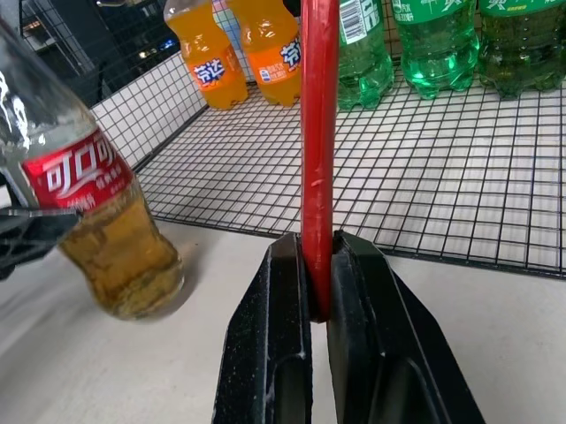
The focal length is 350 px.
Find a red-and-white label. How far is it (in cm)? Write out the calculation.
Location: (81, 176)
Endpoints: (36, 195), (121, 157)
Apparent span = √((121 - 36)² + (195 - 157)²) = 93 px
Actual span ≈ 4.6 cm
Distance = focal length · actual span / apparent span = 350 · 4.6 / 93 = 17.3 cm
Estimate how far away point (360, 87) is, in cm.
31.2
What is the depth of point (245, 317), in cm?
6.7
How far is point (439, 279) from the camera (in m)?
0.173
